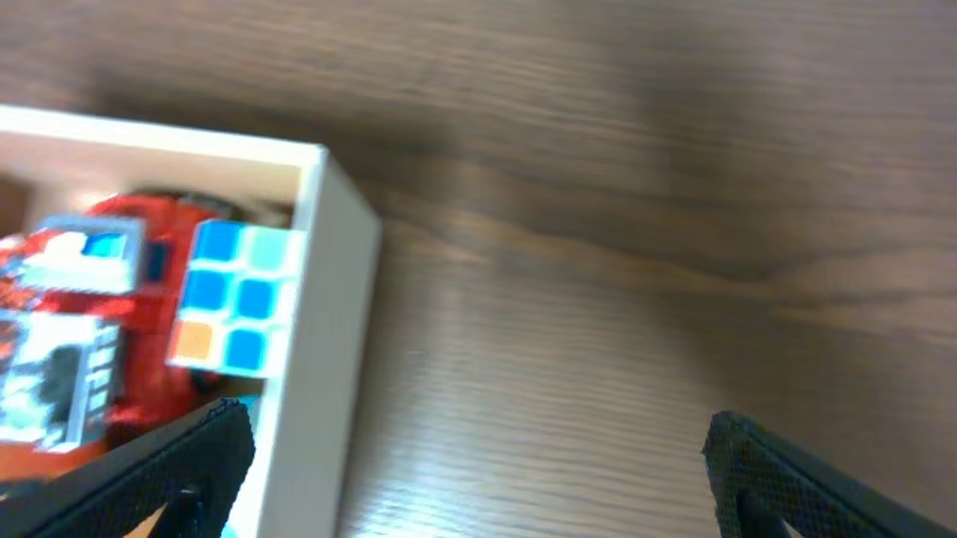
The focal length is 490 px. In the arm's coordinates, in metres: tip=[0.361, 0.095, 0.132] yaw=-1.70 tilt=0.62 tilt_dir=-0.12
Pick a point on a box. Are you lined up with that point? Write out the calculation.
Box: pixel (84, 157)
Spot straight below the gripper: (477, 395)
Offset right in the image ~ -0.147 m
Offset up in the image ~ 0.090 m
Image right, in the arm's axes = (cos(yaw), sin(yaw)) = (cos(-1.70), sin(-1.70)) = (-0.129, -0.992)
Image up, in the arm's axes = (-sin(yaw), cos(yaw)) = (0.992, -0.129)
Move = offset right * image right + offset up * image up = -0.147 * (-0.129, -0.992) + 0.090 * (0.992, -0.129) = (0.108, 0.134) m
Target = tip + move = (0.361, 0.095) + (0.108, 0.134) = (0.469, 0.229) m
Distance to move = sqrt(0.108**2 + 0.134**2) = 0.172 m
Lined up (within 0.02 m)? 0.172 >= 0.02, so no
